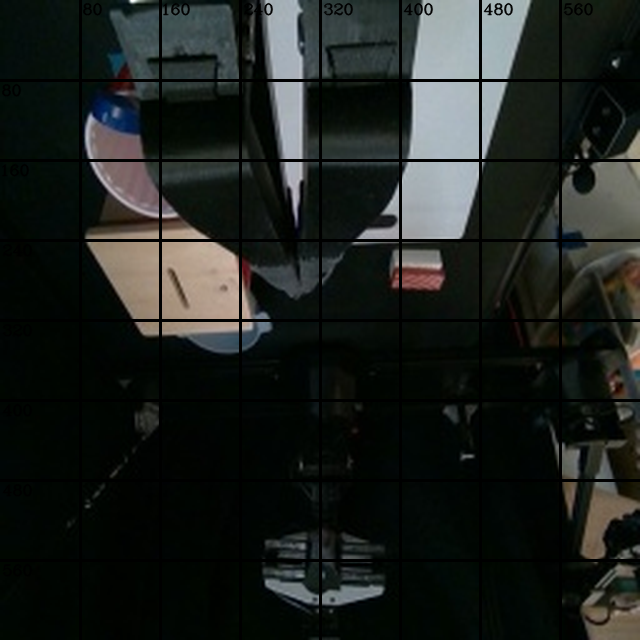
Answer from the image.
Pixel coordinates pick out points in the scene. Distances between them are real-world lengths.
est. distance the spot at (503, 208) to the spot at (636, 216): 20 inches
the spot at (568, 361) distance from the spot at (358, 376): 16 inches
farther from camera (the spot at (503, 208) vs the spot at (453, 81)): the spot at (503, 208)
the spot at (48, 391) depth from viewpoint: 26 inches
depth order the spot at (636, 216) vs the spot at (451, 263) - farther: the spot at (636, 216)
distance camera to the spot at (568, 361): 29 inches
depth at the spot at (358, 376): 33 inches
